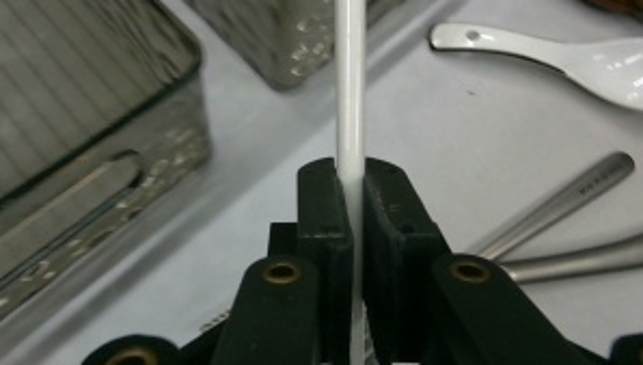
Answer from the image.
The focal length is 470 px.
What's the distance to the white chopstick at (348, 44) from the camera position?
3.5 in
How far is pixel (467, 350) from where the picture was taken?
2.3 in
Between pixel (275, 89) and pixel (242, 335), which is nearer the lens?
pixel (242, 335)
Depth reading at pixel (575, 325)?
8.2 in
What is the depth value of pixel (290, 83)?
8.5 in
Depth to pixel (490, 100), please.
9.4 in
